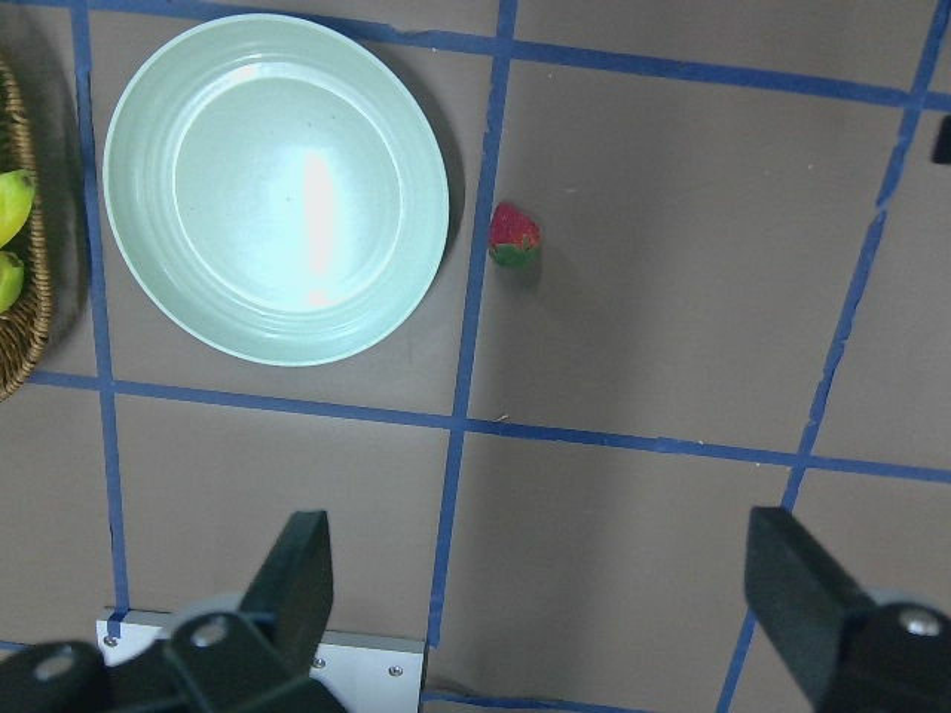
- For the fingertips, which is closer: the plate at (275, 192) or the strawberry?
- the strawberry
